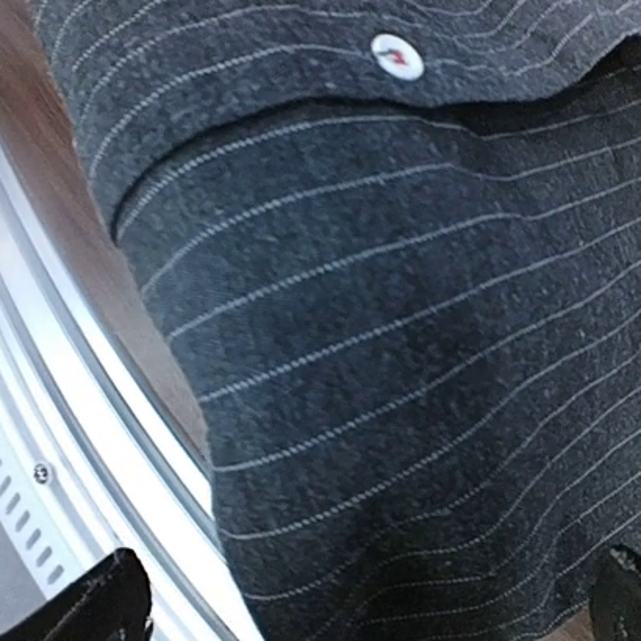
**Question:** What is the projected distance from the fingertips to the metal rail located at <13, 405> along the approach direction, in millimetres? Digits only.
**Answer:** 127

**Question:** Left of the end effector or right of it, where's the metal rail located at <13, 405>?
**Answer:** left

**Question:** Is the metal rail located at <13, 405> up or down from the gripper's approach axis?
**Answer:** down

